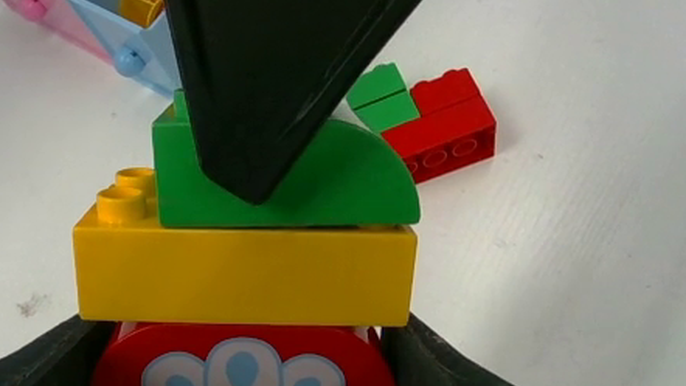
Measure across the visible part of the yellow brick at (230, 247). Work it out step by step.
Real span ≈ 6.2 cm
Edges: (75, 244), (414, 251)
Apparent span = √((414 − 75)² + (251 − 244)²) = 339 px
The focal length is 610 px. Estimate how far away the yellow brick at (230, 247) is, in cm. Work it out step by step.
Depth = focal length × real span / apparent span = 610 × 6.2 / 339 = 11.2 cm
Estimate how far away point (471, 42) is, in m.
0.354
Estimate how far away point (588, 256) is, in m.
0.287
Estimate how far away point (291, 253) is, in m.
0.111
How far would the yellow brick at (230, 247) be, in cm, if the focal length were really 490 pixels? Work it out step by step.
Depth = focal length × real span / apparent span = 490 × 6.2 / 339 = 9.0 cm
